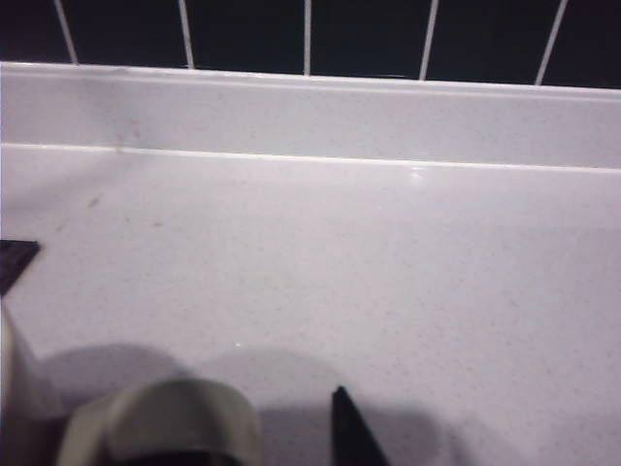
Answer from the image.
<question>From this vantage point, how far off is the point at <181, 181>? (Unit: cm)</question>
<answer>29.2 centimeters.</answer>
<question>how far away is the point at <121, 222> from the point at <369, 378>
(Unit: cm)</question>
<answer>Estimated: 16.5 centimeters.</answer>
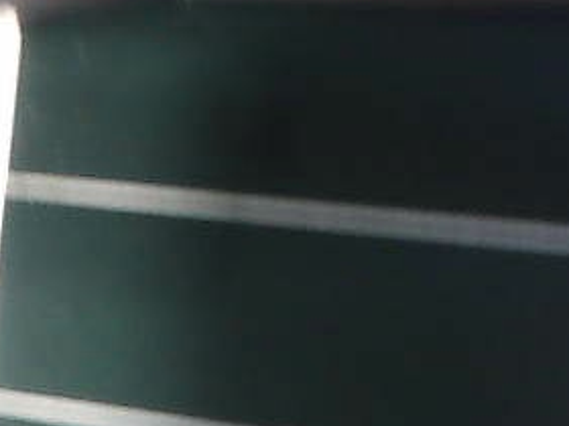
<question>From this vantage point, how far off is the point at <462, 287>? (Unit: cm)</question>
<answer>30.1 centimeters.</answer>
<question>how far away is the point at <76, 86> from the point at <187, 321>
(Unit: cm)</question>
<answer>Estimated: 9.5 centimeters.</answer>
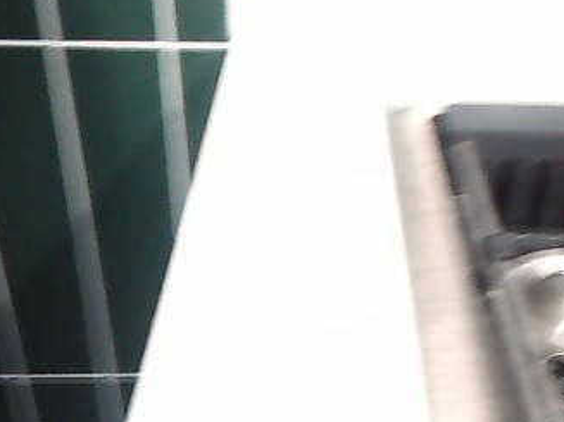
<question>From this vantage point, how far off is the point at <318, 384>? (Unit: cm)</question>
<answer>24.0 centimeters.</answer>
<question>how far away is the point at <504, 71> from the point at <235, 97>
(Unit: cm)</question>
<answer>Estimated: 17.0 centimeters.</answer>
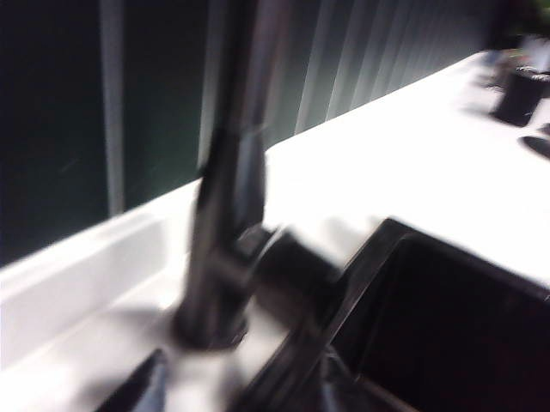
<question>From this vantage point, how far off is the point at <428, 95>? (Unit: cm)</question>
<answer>83.5 centimeters.</answer>
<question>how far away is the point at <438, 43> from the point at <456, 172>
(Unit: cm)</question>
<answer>Estimated: 37.8 centimeters.</answer>
